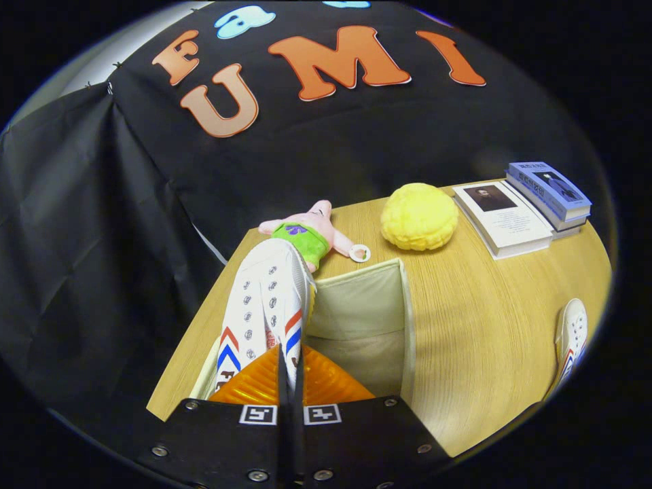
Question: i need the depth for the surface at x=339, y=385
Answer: 8.9 cm

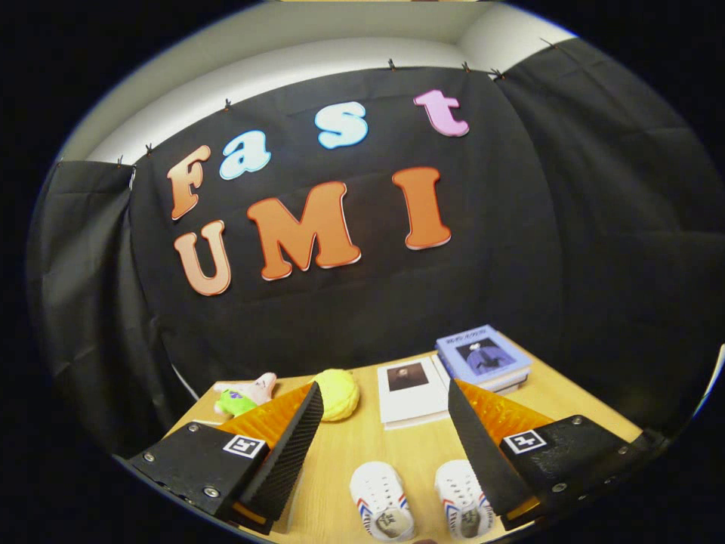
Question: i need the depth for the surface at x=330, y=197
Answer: 77.4 cm

